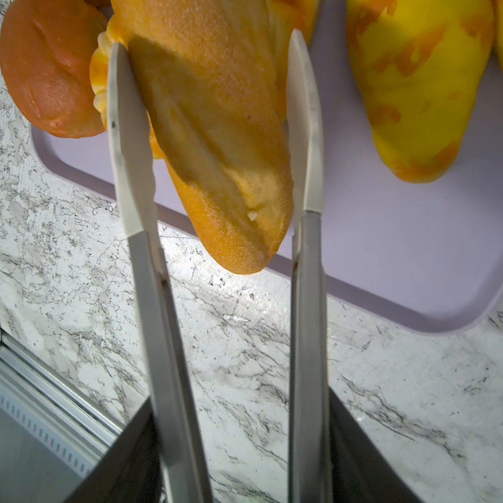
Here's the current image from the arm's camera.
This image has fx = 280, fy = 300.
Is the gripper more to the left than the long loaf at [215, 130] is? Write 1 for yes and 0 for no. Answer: 0
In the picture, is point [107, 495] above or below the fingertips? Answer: Point [107, 495] appears below the fingertips in the picture.
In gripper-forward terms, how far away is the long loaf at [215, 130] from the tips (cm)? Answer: Close to 6.6 cm.
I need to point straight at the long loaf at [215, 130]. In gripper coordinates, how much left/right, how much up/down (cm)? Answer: Move the gripper 1.1 cm to the left and 7.3 cm up.
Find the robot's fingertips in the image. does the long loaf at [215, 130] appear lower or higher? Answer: In the image, the long loaf at [215, 130] appears higher than the robot's fingertips.
